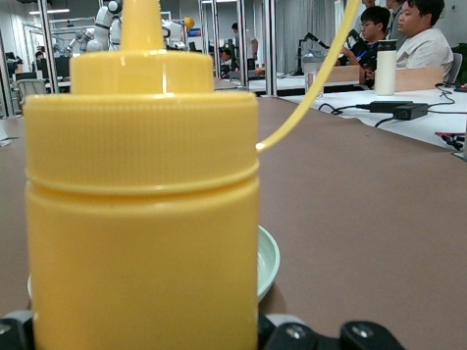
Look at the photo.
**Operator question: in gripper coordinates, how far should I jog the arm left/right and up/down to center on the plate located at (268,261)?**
right by 78 mm / down by 46 mm

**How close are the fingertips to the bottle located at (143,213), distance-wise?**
about 102 mm

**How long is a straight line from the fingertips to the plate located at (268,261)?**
about 164 mm

